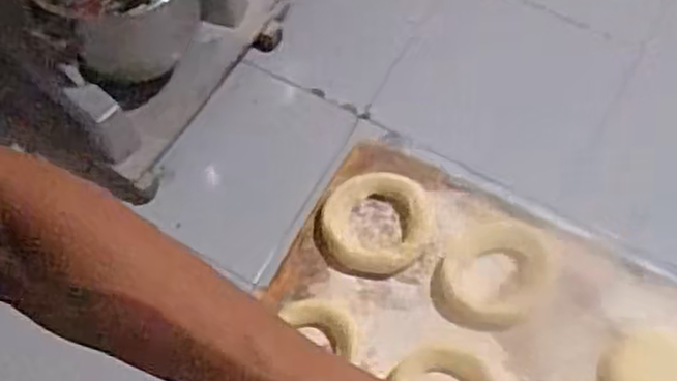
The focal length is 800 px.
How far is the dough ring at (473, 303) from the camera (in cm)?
45.1
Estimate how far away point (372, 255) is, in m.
0.46
